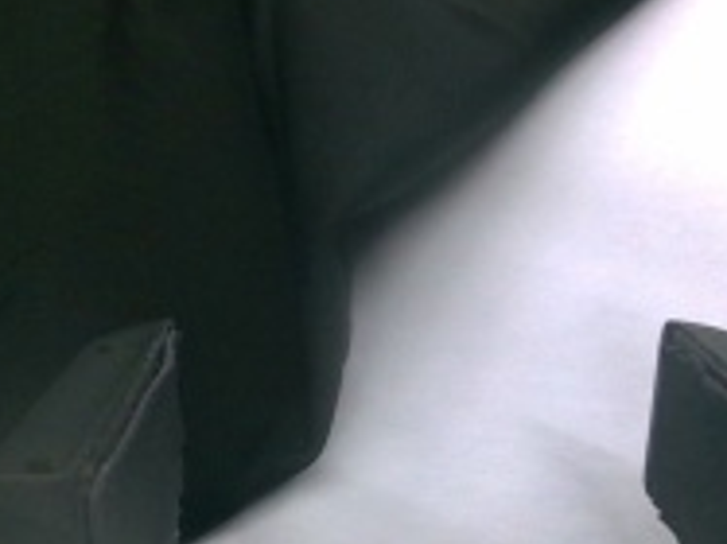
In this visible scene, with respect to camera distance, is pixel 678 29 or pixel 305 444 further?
pixel 678 29

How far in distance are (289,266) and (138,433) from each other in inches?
2.37

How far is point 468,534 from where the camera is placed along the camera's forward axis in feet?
0.437

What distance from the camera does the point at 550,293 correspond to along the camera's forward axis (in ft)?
0.489

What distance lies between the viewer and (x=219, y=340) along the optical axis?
12.9 cm

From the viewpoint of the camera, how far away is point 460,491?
0.448ft

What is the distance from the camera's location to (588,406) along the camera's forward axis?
14.0cm

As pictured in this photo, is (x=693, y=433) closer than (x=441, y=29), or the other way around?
(x=693, y=433)

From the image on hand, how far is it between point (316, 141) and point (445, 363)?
0.143 ft

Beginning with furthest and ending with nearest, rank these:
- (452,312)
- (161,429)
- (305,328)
(452,312)
(305,328)
(161,429)

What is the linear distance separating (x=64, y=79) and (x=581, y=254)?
0.103m

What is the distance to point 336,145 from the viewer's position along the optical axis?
0.139m

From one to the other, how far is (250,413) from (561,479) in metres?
0.052

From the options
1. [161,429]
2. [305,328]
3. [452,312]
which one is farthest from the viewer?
[452,312]

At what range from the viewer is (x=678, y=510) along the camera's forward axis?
0.093 m

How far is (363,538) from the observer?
134 millimetres

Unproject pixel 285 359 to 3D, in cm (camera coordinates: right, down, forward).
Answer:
(-1.1, 1.3, 12.3)

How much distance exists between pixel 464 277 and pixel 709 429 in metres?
0.069

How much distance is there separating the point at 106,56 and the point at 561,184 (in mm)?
90

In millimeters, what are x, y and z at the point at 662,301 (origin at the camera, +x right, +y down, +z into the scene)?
(51, 5, 146)

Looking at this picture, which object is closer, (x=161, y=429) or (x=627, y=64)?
(x=161, y=429)

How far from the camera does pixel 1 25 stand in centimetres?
17.1

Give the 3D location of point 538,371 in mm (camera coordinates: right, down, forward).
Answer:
(30, 17, 144)
